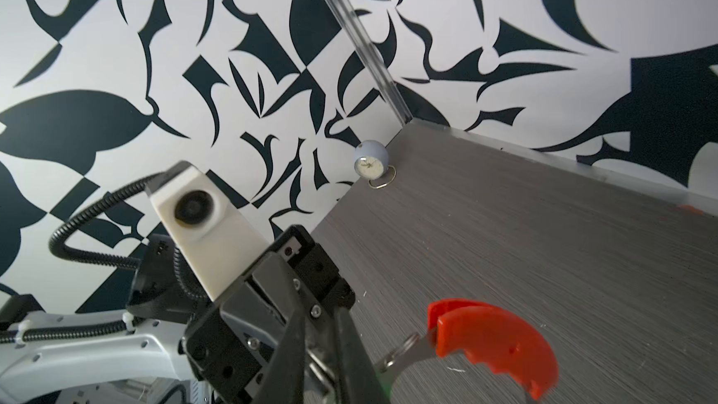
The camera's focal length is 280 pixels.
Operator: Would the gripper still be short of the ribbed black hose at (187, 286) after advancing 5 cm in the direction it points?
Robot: Yes.
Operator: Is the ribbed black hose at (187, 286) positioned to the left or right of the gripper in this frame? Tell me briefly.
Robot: Looks like left.
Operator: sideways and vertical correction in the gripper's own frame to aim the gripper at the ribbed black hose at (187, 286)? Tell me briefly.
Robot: The gripper should go 10.4 cm left and 9.5 cm down.
